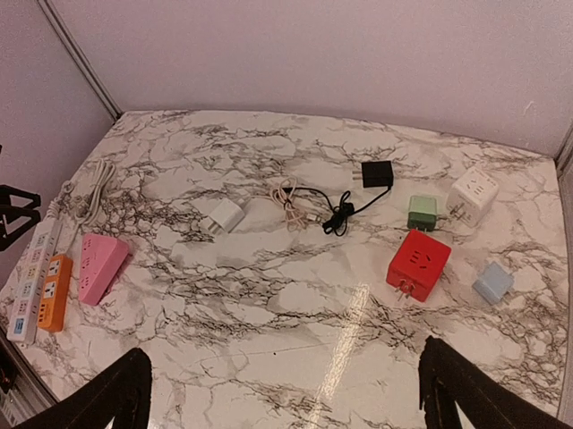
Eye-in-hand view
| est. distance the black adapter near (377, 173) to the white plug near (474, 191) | 153 millimeters |
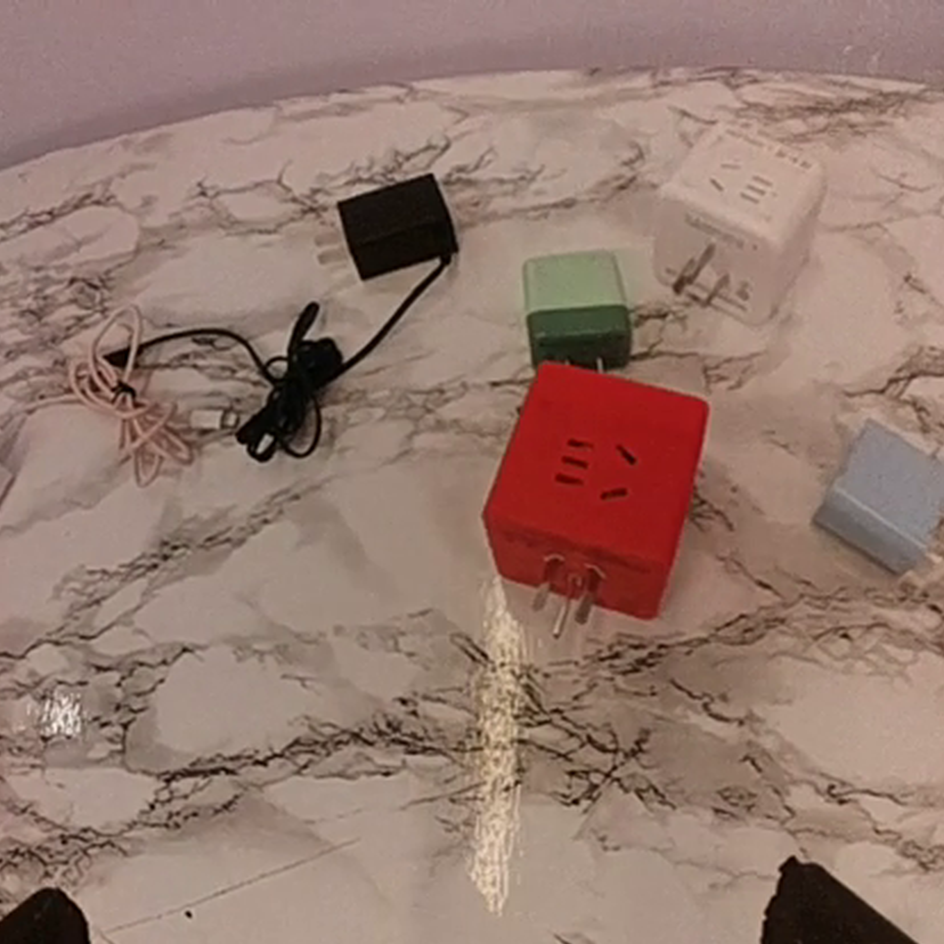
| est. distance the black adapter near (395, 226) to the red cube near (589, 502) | 177 millimeters |
